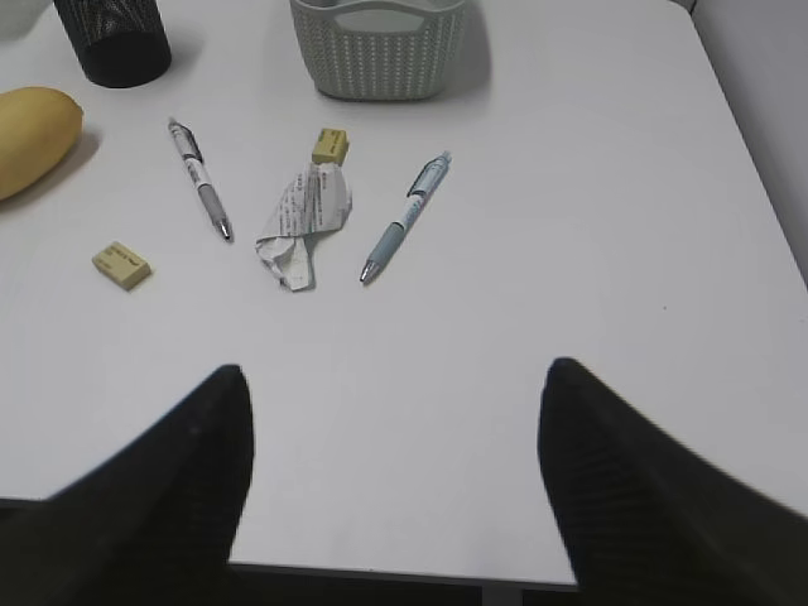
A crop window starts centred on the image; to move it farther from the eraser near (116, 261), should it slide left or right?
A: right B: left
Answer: A: right
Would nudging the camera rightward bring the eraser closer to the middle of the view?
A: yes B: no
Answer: B: no
